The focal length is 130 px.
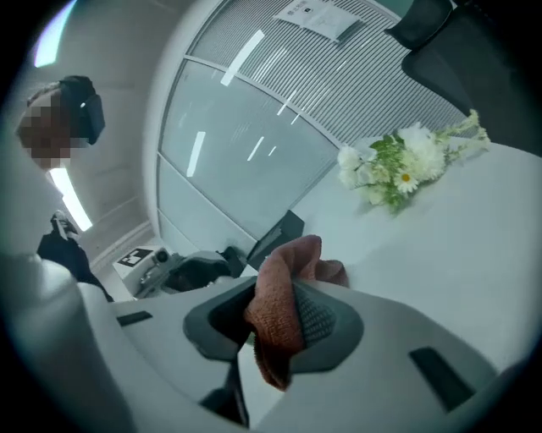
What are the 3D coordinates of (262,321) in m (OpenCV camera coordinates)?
(-0.007, 0.063, 0.063)

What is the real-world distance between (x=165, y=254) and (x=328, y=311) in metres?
0.227

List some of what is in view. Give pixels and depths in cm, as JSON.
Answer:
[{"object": "cloth", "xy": [280, 312], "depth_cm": 6.8}]

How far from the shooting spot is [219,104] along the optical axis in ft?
2.449

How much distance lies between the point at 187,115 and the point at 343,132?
1279 mm

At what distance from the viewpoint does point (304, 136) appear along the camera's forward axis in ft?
2.370

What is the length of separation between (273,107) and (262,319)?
974mm

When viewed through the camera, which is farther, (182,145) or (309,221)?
(182,145)

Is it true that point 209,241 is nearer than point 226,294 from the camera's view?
No

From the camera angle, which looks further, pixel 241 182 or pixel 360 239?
pixel 241 182

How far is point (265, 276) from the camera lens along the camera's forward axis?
0.088 metres

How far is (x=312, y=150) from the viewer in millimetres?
749

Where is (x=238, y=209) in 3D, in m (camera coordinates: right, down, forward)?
(-0.333, -0.056, 1.165)

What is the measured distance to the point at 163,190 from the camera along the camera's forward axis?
149.5 cm

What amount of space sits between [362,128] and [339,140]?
15.9 cm

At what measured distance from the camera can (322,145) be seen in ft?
2.342

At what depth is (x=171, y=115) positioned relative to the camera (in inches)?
34.86

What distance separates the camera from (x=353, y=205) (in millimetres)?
269
